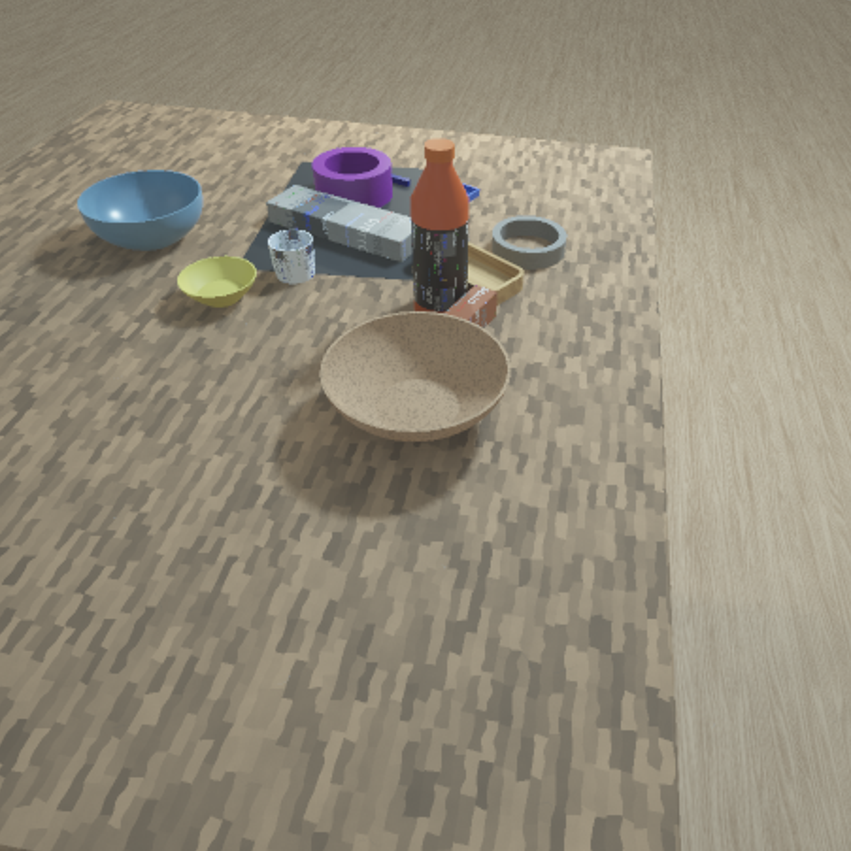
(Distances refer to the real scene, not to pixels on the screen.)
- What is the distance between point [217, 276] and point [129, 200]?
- 22 cm.
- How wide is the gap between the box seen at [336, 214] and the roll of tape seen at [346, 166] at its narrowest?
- 1 cm.
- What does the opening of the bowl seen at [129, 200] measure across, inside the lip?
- 14 cm.
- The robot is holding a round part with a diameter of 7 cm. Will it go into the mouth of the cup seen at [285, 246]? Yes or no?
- No.
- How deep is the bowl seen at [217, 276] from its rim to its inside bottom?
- 2 cm.
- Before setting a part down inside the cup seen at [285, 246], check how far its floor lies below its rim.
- 4 cm.
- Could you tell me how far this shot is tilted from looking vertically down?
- 46 deg.
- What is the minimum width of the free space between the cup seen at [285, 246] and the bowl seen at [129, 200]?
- 12 cm.
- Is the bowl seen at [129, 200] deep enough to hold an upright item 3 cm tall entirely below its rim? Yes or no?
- Yes.
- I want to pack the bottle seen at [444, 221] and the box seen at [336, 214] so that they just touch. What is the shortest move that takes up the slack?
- 8 cm.
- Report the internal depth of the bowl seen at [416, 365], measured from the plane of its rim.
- 5 cm.
